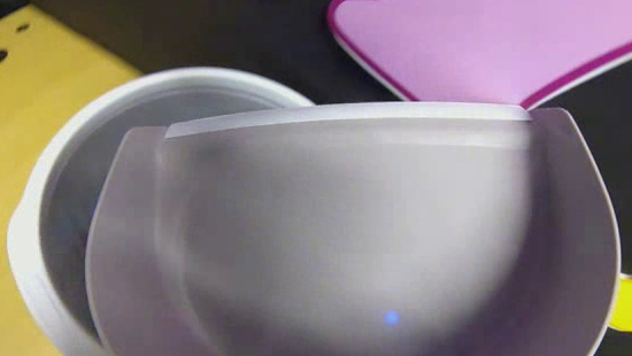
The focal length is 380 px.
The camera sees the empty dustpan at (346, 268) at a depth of 14.4cm.
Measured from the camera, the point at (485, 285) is 13.3cm away.
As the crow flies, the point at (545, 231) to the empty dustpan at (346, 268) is 8.8cm.
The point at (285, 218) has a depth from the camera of 15.2cm.
